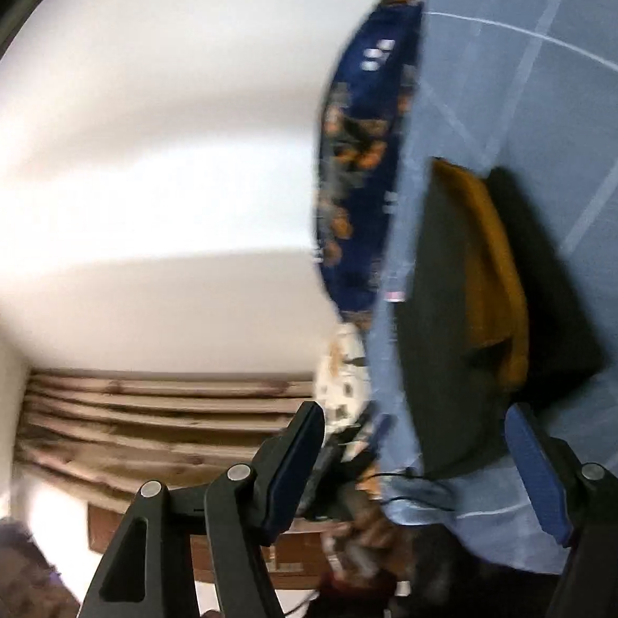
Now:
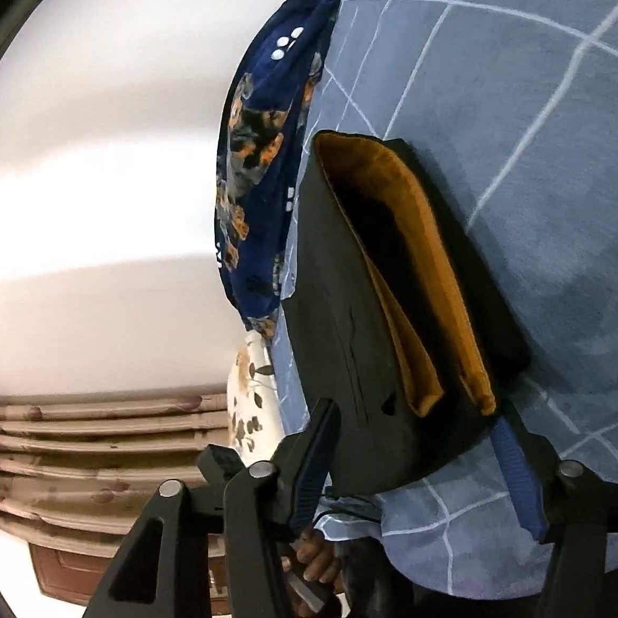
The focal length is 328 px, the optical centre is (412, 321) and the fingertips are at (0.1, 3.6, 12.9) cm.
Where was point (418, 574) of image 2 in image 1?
[488, 552]
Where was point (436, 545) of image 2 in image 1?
[510, 525]
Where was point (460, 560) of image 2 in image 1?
[533, 538]
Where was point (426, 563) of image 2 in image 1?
[497, 542]
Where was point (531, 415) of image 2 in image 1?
[605, 408]
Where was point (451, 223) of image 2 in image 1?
[539, 250]
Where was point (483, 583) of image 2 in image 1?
[550, 559]
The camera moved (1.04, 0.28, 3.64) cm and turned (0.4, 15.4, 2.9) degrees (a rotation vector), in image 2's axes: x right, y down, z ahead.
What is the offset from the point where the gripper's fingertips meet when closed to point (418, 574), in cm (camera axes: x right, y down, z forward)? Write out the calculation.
Same point in image 1: (488, 552)
Lens distortion: too large to triangulate
Estimated depth: about 19.0 cm
Right of the camera: about 0.4 cm
Down from the camera: about 18.8 cm
From the fingertips = (right, down, depth) - fingertips = (0.4, 18.8, 19.0) - (0.1, 3.6, 12.9) = (0.3, 15.2, 6.1) cm
Between the fingers? no
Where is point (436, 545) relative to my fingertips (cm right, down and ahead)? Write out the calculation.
Same point in image 1: (510, 525)
Lens distortion: too large to triangulate
Estimated depth: about 18.6 cm
Right of the camera: about 1.6 cm
Down from the camera: about 15.3 cm
From the fingertips = (right, down, depth) - fingertips = (1.6, 15.3, 18.6) - (0.1, 3.6, 12.9) = (1.5, 11.7, 5.7) cm
Between the fingers? no
